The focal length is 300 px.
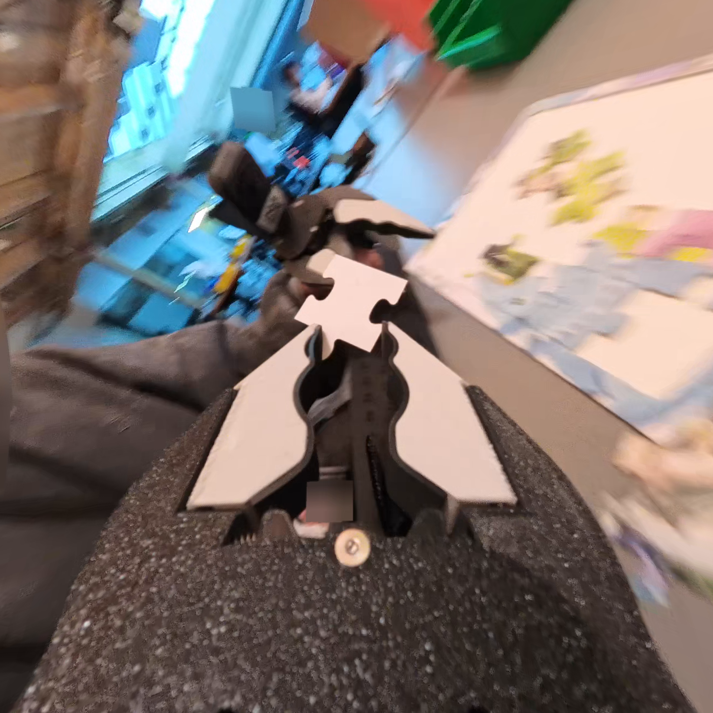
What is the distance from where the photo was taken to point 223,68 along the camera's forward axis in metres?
4.563

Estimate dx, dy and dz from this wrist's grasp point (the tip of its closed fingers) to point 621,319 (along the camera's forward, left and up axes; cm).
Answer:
(1.5, -14.9, 0.6)

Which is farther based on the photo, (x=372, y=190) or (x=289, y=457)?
(x=372, y=190)

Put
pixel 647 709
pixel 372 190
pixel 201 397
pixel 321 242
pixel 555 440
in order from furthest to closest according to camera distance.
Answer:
pixel 372 190 > pixel 201 397 > pixel 321 242 > pixel 555 440 > pixel 647 709

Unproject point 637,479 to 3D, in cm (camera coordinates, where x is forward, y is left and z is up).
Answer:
(13.4, -12.6, -5.5)

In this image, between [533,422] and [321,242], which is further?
[321,242]

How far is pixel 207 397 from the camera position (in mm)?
413

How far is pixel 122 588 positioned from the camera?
5.0cm

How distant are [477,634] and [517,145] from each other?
0.408m

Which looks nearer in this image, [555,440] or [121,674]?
[121,674]

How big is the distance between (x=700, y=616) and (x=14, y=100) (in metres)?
5.422

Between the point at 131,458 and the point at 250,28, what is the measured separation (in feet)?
21.300

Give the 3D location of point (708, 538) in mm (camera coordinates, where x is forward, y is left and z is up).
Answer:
(112, -132, -68)

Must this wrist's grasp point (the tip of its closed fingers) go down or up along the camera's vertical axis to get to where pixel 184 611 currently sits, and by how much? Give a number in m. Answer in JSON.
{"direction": "down", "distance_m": 0.053}

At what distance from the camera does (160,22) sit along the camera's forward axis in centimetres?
363.4

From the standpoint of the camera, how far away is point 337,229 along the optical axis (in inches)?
11.55

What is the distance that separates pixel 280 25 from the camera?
168.68 inches

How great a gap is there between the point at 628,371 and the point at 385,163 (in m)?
0.675

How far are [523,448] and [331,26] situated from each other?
1.354 meters

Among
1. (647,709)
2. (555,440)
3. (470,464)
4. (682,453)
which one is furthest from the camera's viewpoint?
(555,440)

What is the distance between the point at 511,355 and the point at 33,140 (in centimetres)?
591.3

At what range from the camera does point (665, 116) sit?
200 mm

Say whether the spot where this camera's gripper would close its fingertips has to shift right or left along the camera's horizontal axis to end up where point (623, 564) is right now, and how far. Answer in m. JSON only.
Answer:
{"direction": "right", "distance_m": 0.113}

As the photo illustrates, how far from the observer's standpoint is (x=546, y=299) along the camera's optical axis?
8.22 inches

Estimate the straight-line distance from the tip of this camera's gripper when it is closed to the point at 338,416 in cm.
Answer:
21.1

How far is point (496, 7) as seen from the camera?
340 mm

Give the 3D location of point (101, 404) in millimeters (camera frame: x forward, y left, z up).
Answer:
(326, 278, -53)
